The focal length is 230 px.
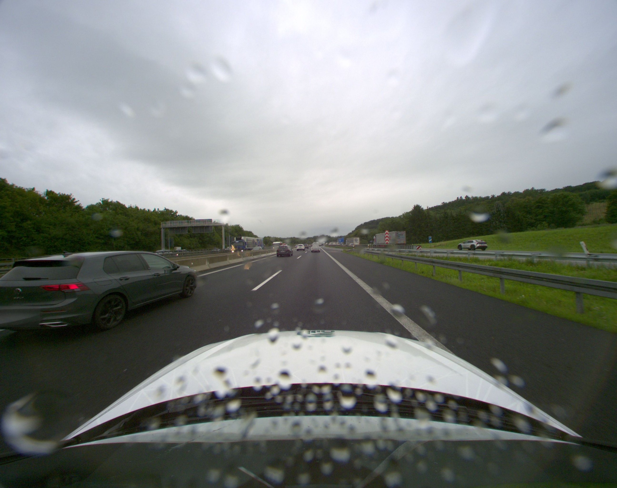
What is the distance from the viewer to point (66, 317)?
359 centimetres

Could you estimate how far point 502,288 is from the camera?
7410 mm

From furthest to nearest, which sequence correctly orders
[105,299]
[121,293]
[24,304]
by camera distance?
[121,293]
[105,299]
[24,304]

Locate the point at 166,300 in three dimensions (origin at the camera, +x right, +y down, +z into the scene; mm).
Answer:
(-3789, 1484, 5972)

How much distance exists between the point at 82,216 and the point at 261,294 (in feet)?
191

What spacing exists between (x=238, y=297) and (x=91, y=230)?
61.1 metres

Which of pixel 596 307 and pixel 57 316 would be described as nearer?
pixel 57 316

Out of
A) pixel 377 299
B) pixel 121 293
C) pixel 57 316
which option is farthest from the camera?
pixel 377 299

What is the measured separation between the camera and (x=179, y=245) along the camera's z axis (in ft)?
239

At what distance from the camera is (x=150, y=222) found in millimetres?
64122

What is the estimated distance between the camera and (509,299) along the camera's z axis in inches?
243

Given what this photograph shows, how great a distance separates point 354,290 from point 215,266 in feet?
37.7

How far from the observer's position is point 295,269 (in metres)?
14.4

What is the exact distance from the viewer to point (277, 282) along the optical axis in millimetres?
9425

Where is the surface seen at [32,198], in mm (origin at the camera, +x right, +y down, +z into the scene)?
(-49501, -7663, 40685)

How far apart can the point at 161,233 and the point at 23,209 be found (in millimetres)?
34121

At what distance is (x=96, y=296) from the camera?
4035 millimetres

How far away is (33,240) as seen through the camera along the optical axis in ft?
120

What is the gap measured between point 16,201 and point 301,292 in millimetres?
55304

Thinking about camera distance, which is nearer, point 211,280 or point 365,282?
point 365,282

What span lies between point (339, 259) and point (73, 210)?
53908 mm

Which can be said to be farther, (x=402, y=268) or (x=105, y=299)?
(x=402, y=268)

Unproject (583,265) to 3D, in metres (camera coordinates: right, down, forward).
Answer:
(11.43, 0.93, 9.75)
